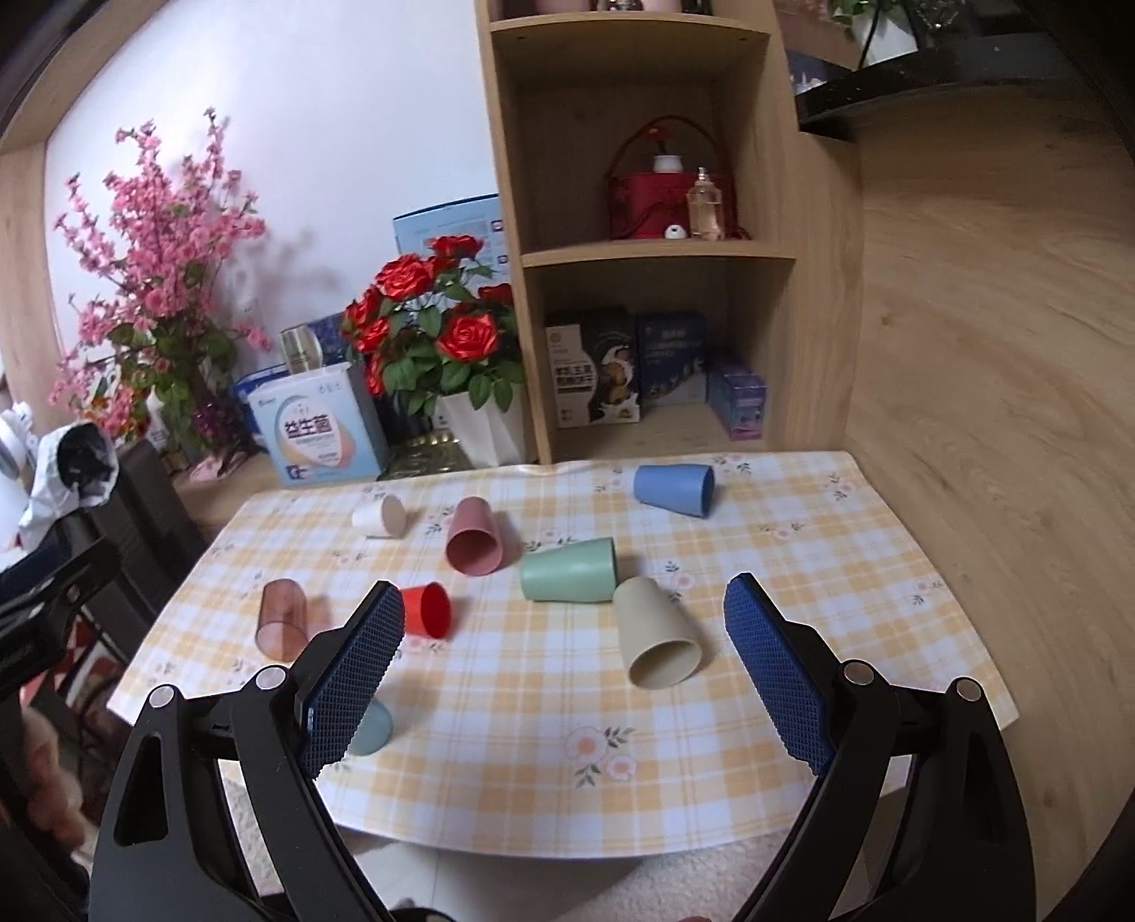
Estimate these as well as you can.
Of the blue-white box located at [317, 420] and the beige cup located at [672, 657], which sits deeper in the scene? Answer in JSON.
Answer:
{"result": "blue-white box"}
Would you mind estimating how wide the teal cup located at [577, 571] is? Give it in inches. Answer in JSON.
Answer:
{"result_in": 2.5}
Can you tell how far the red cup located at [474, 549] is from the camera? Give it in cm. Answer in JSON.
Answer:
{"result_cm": 57.4}
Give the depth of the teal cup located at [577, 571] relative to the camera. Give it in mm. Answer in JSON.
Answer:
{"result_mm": 460}
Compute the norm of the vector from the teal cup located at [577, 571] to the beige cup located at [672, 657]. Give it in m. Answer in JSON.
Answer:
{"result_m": 0.136}
